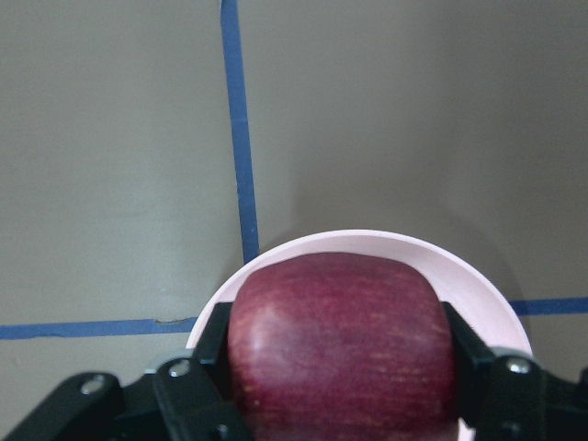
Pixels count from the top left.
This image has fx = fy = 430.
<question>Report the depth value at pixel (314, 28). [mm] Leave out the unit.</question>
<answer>234</answer>
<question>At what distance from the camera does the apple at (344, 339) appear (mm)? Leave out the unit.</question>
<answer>121</answer>
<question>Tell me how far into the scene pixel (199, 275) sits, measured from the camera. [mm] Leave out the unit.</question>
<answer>261</answer>
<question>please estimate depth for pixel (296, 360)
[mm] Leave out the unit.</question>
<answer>119</answer>
